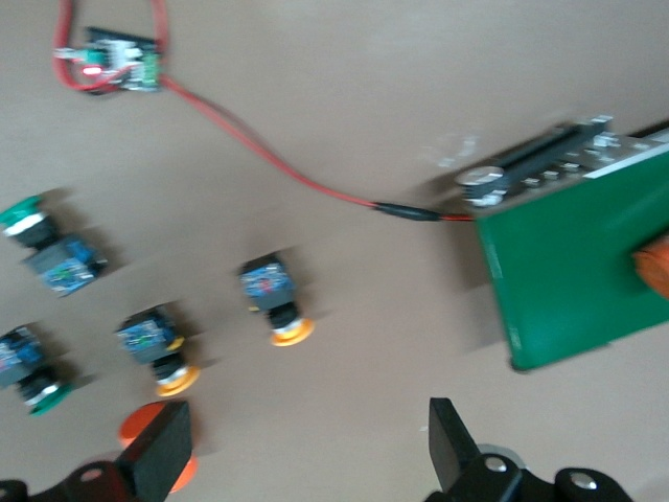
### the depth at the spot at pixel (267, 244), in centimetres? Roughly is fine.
36

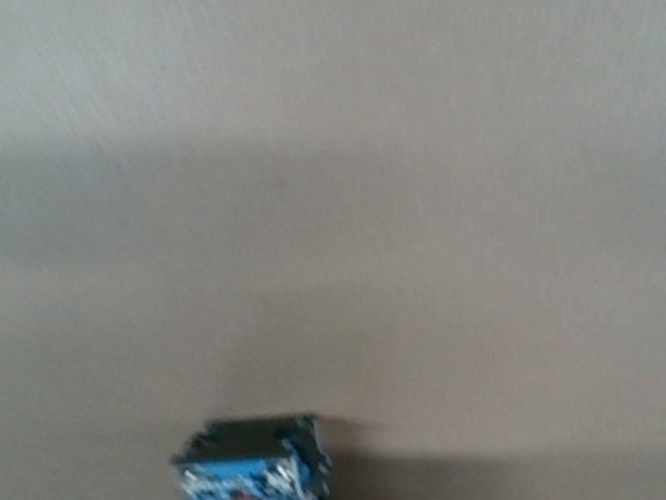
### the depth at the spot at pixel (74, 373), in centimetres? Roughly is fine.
21

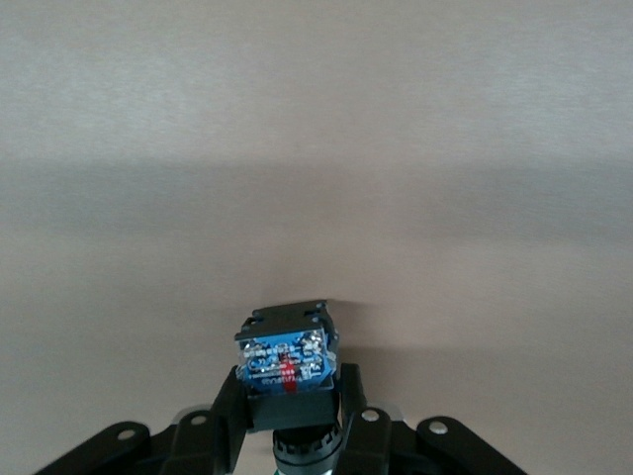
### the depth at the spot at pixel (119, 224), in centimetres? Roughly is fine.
16

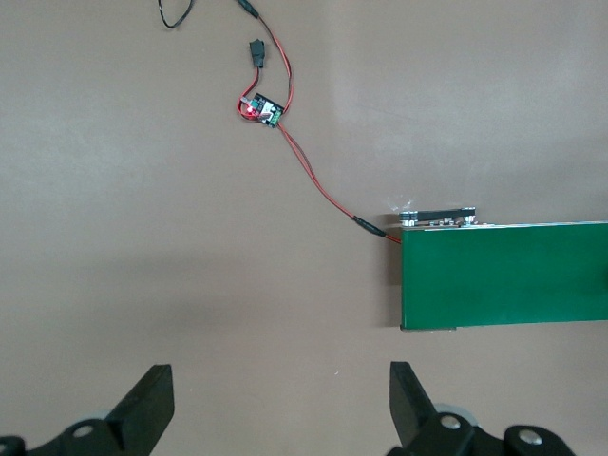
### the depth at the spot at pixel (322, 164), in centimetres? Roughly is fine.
58

